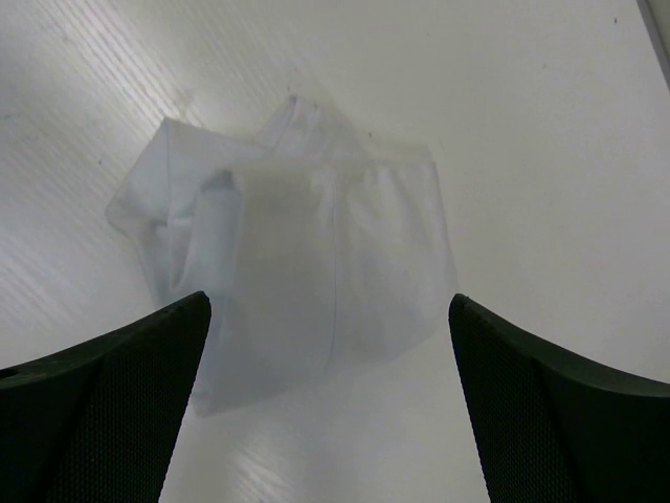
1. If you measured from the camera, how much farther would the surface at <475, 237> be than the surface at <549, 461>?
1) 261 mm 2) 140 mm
1
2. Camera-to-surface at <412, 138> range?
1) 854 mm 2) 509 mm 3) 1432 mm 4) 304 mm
4
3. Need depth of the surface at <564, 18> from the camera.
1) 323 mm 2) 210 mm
1
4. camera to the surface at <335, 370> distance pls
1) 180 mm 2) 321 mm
2
